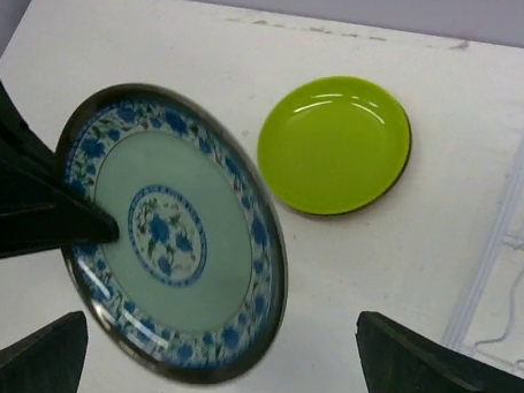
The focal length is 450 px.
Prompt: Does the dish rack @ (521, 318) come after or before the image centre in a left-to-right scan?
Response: after

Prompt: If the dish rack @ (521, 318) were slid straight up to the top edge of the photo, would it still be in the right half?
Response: yes

